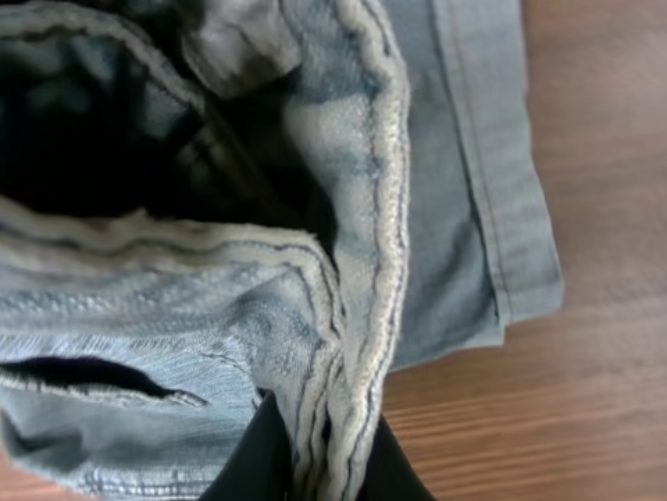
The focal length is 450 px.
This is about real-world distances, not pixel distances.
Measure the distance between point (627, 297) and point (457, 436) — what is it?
122mm

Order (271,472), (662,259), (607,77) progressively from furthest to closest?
(662,259), (607,77), (271,472)

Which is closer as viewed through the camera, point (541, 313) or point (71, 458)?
point (71, 458)

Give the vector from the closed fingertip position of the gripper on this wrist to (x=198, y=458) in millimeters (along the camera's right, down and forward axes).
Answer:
(-56, 57, 100)

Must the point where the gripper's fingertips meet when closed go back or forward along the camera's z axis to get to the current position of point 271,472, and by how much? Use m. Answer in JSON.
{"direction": "back", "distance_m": 0.034}

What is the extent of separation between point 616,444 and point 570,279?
118mm

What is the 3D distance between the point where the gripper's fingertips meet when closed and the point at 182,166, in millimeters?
114

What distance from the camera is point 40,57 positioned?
148mm

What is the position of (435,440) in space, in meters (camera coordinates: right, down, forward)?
(0.060, 0.112, 0.267)

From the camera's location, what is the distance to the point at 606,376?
0.845 ft

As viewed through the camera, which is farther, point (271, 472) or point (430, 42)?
point (430, 42)

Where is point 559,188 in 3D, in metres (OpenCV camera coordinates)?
(0.110, -0.030, 0.222)

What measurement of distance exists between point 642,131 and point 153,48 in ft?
0.716

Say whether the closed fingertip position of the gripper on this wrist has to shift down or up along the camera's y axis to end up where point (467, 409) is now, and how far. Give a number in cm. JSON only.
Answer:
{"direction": "down", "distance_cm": 5.8}

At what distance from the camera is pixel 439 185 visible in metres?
0.207

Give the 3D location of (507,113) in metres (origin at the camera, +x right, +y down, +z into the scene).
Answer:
(0.077, -0.060, 0.200)

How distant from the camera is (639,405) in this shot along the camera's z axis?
0.265 meters

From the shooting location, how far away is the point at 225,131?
0.167 metres

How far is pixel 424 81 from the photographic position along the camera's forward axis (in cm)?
18.9

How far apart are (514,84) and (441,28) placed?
4.1 centimetres

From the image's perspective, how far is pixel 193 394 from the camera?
0.168 metres

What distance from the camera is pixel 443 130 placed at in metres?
0.197

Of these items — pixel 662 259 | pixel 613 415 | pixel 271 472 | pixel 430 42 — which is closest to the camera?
pixel 271 472

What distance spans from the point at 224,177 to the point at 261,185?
1.4 cm

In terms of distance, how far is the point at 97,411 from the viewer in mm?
187

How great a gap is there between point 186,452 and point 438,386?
0.138 meters
